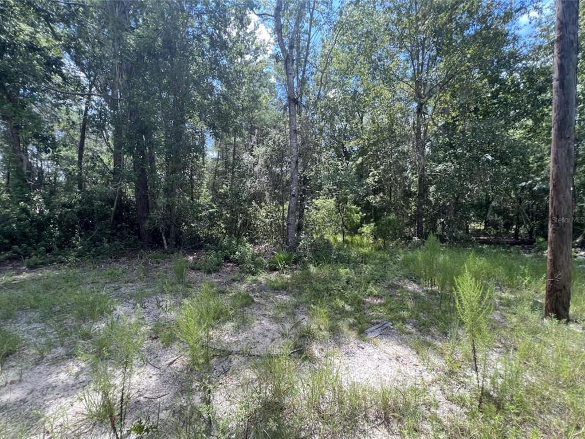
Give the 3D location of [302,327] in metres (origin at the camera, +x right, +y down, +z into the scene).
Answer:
(0.11, 1.24, 2.83)

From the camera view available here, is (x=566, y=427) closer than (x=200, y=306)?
Yes

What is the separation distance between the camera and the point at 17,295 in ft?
12.3

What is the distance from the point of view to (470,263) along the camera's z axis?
3.60 metres

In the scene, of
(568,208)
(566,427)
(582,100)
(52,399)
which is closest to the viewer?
(566,427)

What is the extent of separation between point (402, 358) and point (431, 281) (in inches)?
80.0

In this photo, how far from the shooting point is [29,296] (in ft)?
12.1

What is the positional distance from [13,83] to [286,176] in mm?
6506

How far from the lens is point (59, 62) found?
662 centimetres

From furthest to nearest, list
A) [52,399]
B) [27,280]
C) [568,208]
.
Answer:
[27,280], [568,208], [52,399]

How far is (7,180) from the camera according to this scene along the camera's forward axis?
6625 mm

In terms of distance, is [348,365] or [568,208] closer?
[348,365]

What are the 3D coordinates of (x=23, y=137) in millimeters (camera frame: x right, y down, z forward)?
(-6621, -2026, 6096)

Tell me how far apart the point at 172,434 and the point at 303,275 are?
11.3 feet

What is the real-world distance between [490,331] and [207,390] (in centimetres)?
281

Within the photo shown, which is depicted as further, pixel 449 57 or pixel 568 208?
pixel 449 57

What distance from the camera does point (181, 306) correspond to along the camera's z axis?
3341 millimetres

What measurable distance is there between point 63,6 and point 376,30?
8768 mm

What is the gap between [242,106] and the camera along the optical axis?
303 inches

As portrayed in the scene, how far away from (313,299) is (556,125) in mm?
3487

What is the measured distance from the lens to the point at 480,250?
7167mm

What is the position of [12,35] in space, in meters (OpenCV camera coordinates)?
(-6.44, -4.24, 5.70)

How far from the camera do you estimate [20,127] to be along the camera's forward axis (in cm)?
600
